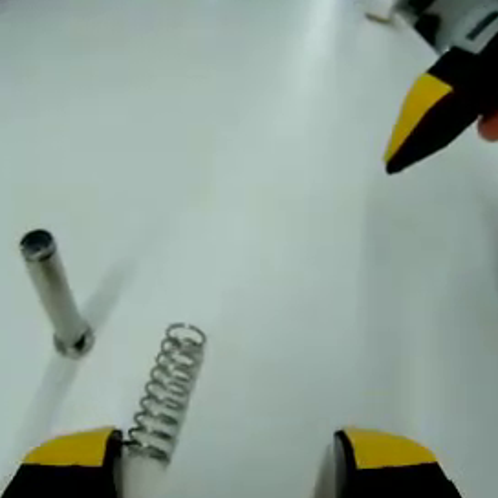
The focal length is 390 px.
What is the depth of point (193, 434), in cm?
12.5
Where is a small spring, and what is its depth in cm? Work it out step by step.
Location: (173, 378)
Edges: (147, 383), (189, 398)
Apparent span = √((189 − 147)² + (398 − 383)²) = 45 px
Physical span ≈ 1.6 cm
Depth = focal length × physical span ÷ apparent span = 390 × 1.6 ÷ 45 = 13.9 cm
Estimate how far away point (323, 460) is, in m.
0.121
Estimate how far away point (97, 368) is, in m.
0.140
